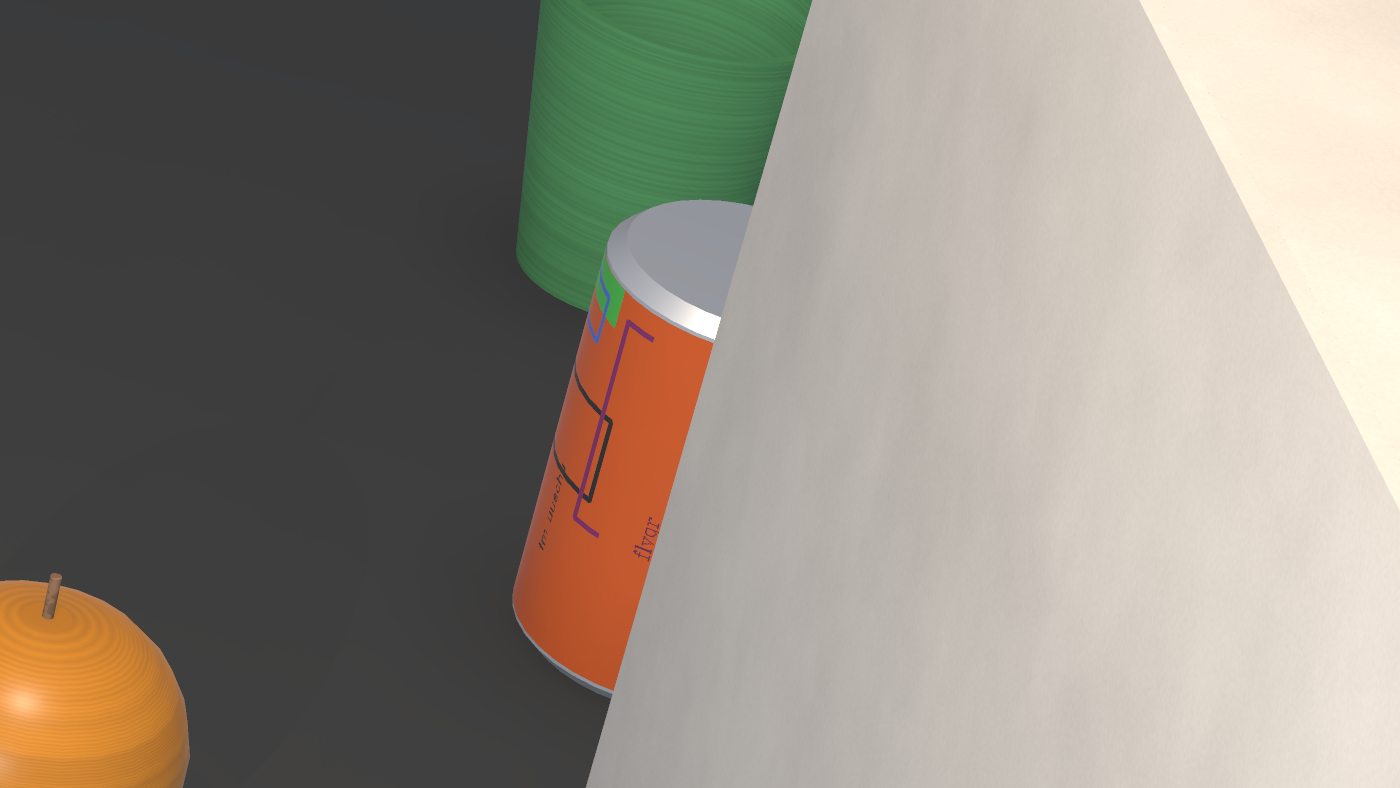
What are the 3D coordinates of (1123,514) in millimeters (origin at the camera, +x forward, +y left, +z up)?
(662, -65, -19)

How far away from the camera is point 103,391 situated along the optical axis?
1137mm

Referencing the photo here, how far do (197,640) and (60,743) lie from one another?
5.85 inches

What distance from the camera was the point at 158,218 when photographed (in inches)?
48.41

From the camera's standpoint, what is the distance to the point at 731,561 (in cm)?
89.2

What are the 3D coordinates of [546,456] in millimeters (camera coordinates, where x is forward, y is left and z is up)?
(1166, 42, -17)

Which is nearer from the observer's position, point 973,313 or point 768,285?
point 973,313

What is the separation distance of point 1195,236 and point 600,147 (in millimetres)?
577

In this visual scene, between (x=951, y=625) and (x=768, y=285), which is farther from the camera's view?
(x=768, y=285)

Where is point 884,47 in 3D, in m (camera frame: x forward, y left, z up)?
(0.837, -0.036, 0.067)

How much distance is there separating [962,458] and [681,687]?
0.607 ft

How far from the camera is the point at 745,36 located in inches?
49.95

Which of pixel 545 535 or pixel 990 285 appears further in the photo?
pixel 545 535

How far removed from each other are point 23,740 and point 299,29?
0.506m

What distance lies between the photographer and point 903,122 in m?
0.816

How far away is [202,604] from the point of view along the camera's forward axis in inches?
41.71

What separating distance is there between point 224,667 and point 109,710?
0.133 meters

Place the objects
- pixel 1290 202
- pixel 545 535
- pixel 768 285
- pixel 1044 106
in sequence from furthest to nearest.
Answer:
1. pixel 545 535
2. pixel 768 285
3. pixel 1044 106
4. pixel 1290 202

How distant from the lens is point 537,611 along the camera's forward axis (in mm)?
1071

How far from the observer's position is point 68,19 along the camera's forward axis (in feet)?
4.359

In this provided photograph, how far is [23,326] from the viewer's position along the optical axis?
1.156 m

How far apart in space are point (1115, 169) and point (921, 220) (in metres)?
0.107

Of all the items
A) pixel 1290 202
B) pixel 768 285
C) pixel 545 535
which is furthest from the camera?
pixel 545 535
